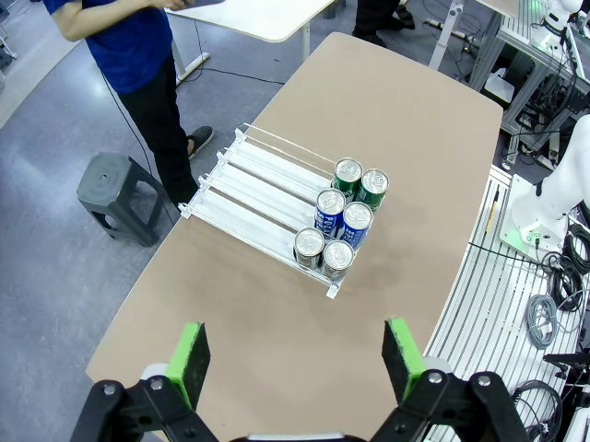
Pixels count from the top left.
For this image, is the camera closer to the dispenser @ (258,197) or not, when compared with the grey stool @ (114,194)? Reply YES or NO.
YES.
depth from camera for pixel (524,366)
Roughly 69.0 cm.
Does pixel (499,42) or pixel (388,399) sit farther from the camera?
Pixel (499,42).
Please tell me the depth of pixel (246,157) as seen from the camera.
Roughly 76.4 cm.
What distance separates pixel (87,198) from the camera?
Roughly 127.1 cm.
I'd like to know which is nearer the camera: pixel (82,189) or pixel (477,194).
Pixel (477,194).
How far apart are pixel (87,198) and the grey stool @ (114,194) in real space, point to point?
Roughly 15.3 cm.
